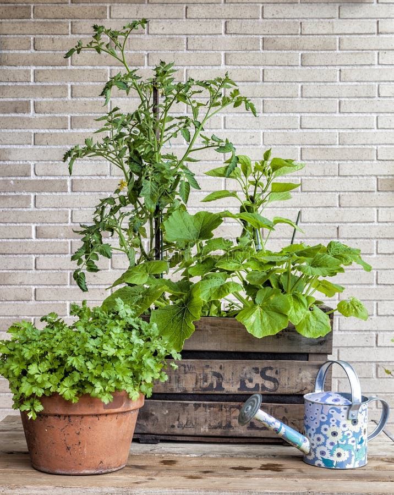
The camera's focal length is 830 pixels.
What's the biggest dimension of the wooden crate, in centimetres? Roughly is fine.
52 cm

need width of the floral watering can
Use centimetres. Roughly is fine.
34 cm

dist the floral watering can at pixel (326,422) to the terracotta flower pot at pixel (82,434), in centimetres? Roughly is fine.
57 cm

Guess how far the wooden crate is from the lens. Use centimetres. Roughly is fine.
210 cm

